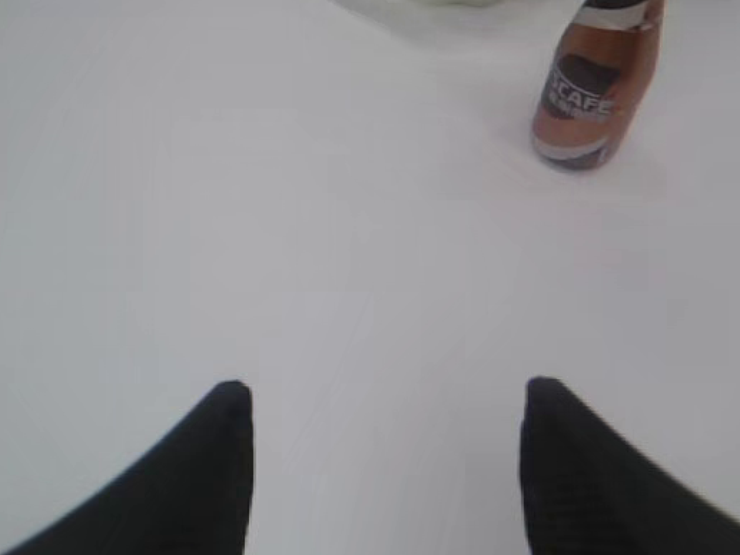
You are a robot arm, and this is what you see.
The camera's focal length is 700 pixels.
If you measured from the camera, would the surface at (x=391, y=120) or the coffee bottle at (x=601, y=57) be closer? The coffee bottle at (x=601, y=57).
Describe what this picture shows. A brown bottle with a dark label stands on a plain white surface, with two dark gripper fingers at the bottom and part of a pale green object at the top edge.
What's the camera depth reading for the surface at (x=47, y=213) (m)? 0.413 meters.
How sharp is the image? Somewhat soft and low resolution.
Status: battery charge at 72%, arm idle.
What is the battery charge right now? The battery charge is 72%.
